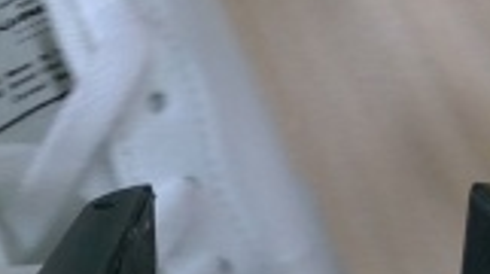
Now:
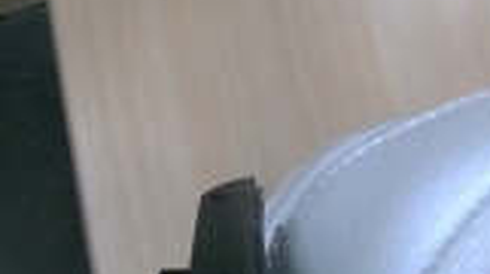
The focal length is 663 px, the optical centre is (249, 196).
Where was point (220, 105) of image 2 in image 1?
out of view
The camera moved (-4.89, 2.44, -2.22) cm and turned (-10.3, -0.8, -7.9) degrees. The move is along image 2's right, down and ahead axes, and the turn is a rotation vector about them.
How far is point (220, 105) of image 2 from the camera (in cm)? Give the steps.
Match in image 1: out of view, so can't triangulate
Depth ≈ 22.5 cm
